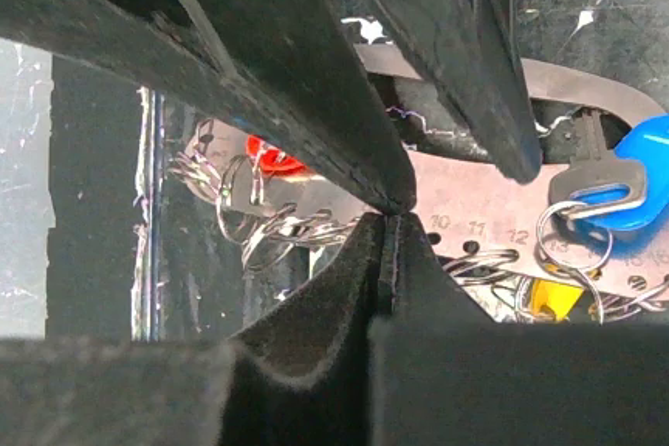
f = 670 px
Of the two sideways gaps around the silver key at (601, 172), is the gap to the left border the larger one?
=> yes
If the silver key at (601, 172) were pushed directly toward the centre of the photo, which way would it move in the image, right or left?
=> left
